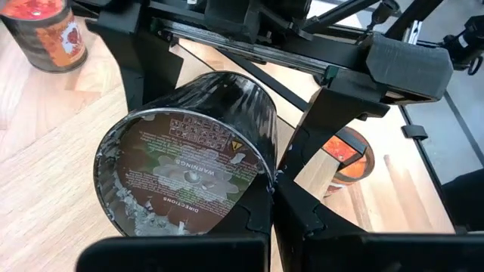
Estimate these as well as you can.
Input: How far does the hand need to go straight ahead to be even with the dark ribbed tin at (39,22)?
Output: 21.6 centimeters in the pointing direction.
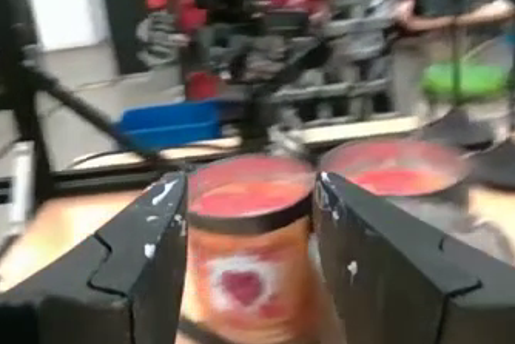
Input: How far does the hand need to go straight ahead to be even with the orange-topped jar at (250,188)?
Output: 14.9 centimeters in the pointing direction.
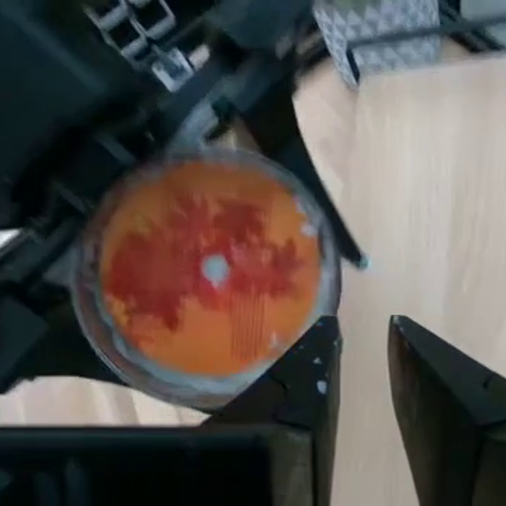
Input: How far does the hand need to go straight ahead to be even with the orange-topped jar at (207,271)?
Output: 4.0 centimeters in the pointing direction.
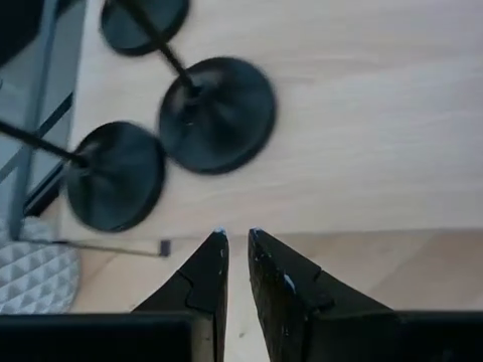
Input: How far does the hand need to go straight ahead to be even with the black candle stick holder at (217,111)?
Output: 8.1 centimeters in the pointing direction.
